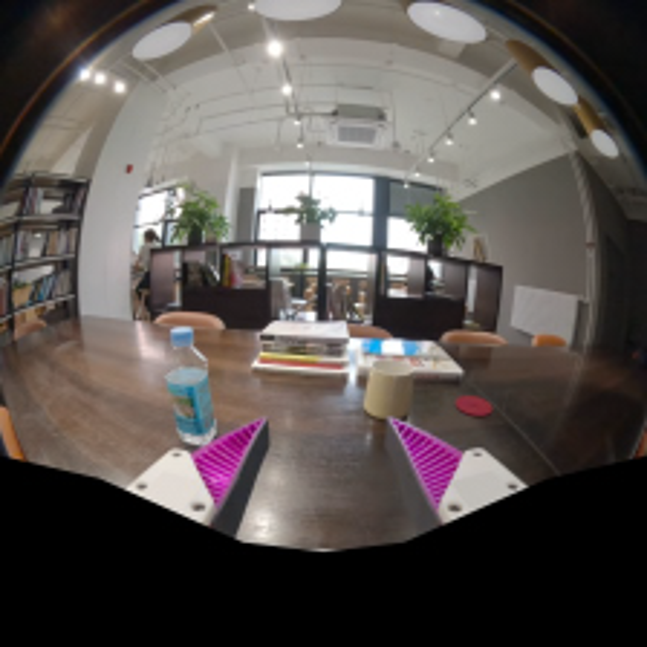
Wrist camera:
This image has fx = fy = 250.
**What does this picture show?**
A two-fingered gripper reaches over a dark wooden table holding a bottle, a cup, a red disc and some books, in a room with shelves, plants and large windows.

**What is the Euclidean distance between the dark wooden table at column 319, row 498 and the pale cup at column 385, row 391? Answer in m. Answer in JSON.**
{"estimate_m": 0.22}

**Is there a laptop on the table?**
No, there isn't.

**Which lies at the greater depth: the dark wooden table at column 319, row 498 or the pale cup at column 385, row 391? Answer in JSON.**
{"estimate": "pale cup"}

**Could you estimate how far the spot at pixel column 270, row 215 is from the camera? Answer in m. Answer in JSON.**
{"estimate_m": 5.95}

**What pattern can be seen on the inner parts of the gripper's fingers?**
They have a pattern of magenta stripes or ridges.

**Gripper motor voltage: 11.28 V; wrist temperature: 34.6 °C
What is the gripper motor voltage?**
The gripper motor voltage is 11.28 V.

